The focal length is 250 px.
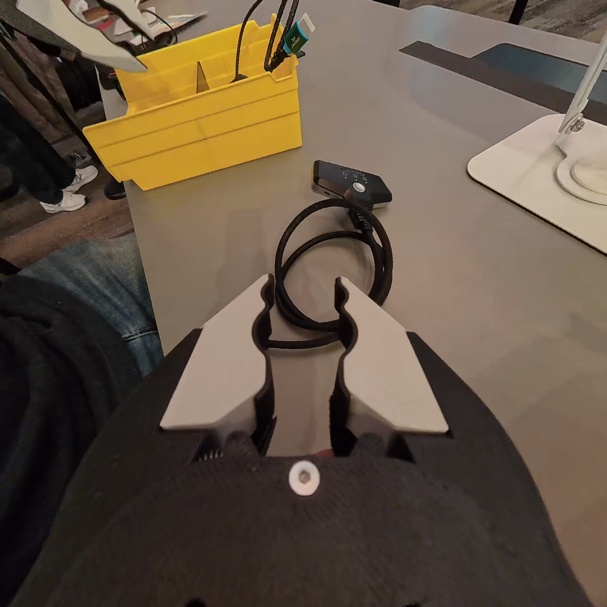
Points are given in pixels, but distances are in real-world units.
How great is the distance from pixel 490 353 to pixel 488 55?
0.539m

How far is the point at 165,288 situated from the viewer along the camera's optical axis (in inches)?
12.02

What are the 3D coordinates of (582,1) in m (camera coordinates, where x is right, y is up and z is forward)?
(2.019, 2.188, 1.845)

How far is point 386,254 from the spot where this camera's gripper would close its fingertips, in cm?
12.9

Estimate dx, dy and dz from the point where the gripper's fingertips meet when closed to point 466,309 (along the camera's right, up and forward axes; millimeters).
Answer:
(148, -21, 80)

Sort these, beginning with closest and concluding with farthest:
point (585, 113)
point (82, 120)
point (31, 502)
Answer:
point (31, 502), point (585, 113), point (82, 120)

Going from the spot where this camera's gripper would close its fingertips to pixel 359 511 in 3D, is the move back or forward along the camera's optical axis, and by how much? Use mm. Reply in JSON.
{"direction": "back", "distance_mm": 107}

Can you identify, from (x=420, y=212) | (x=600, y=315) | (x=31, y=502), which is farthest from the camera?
(x=420, y=212)

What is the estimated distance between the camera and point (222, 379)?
0.242ft

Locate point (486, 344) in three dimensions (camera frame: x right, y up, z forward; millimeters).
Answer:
(155, -34, 216)

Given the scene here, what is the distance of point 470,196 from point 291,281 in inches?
9.04

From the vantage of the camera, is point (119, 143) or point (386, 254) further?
point (119, 143)

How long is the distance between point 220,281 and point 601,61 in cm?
42.4

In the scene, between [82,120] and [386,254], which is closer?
[386,254]

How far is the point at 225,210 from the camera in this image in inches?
14.01

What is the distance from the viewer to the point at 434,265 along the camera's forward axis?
0.855 ft

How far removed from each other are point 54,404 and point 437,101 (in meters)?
0.607

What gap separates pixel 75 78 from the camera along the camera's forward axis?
1473 mm

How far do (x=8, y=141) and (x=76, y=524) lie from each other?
6.806 ft

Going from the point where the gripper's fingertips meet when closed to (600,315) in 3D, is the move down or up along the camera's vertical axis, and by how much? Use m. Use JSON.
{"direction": "down", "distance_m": 0.024}

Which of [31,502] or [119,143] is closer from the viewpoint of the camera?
[31,502]

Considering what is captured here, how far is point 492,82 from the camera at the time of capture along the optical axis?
395 millimetres

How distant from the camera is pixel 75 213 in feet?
5.457

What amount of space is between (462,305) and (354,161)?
0.818 feet

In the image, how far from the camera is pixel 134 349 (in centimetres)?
29.6

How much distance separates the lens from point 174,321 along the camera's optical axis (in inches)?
11.06

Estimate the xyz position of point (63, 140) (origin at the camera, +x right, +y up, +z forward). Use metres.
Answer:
(-2.046, 1.391, 2.170)
